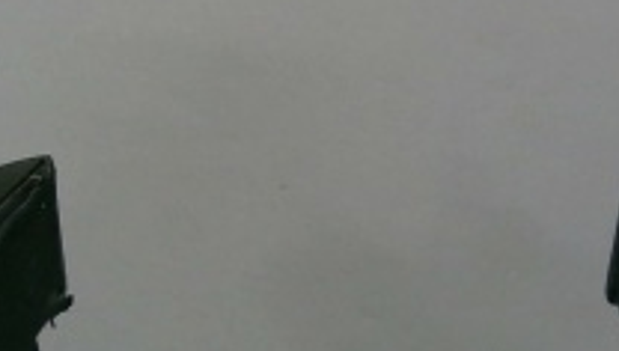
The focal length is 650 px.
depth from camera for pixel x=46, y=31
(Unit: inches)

approximately 7.4in

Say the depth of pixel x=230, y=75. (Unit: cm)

approximately 18.1cm

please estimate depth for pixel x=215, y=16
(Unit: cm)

approximately 19.2cm

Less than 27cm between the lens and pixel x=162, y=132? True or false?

true

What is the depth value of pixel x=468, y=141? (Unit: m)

approximately 0.175m

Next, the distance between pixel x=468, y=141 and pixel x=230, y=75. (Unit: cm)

approximately 6.8cm

